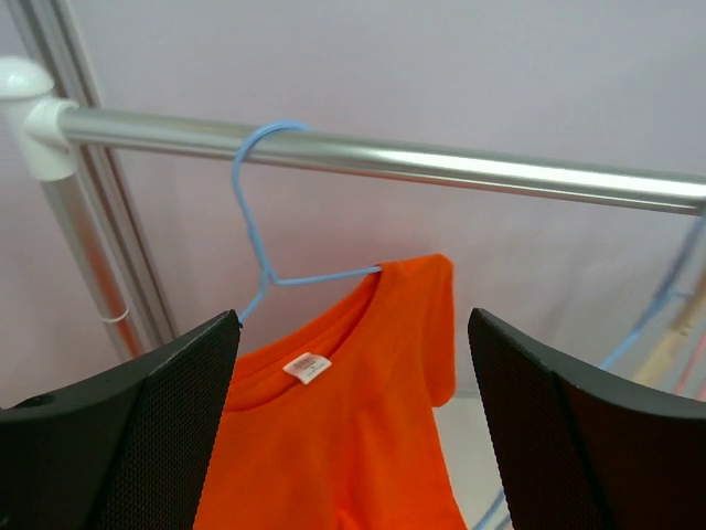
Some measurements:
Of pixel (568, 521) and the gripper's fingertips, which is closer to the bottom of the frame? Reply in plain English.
Pixel (568, 521) is closer to the bottom edge than the gripper's fingertips.
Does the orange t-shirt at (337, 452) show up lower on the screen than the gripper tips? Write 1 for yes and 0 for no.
1.
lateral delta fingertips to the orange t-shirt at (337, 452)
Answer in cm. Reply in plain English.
Roughly 1.9 cm left for the orange t-shirt.
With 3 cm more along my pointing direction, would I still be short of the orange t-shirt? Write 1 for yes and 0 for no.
1
